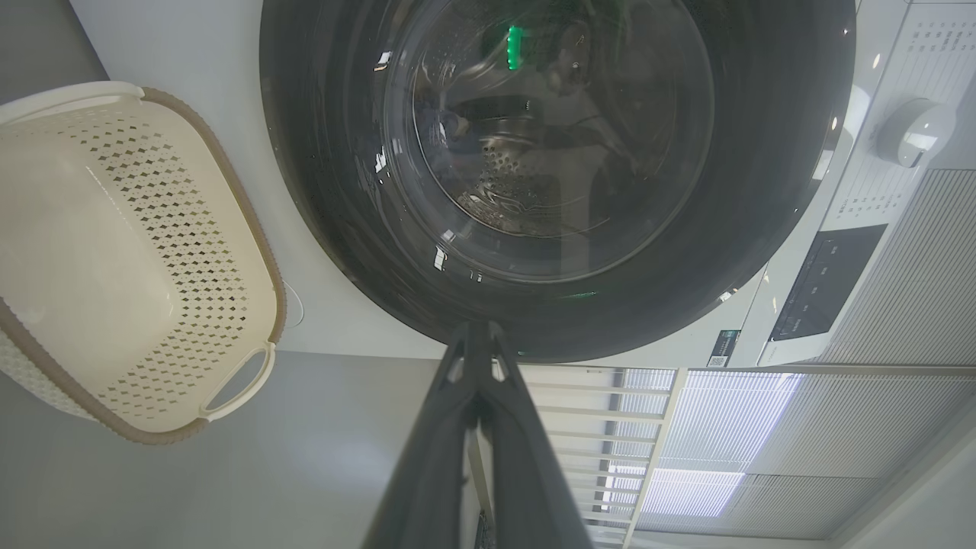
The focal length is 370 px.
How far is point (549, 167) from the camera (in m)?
0.39
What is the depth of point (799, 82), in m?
0.25
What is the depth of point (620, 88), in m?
0.33
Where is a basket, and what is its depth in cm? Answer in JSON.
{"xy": [143, 294], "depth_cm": 41.9}
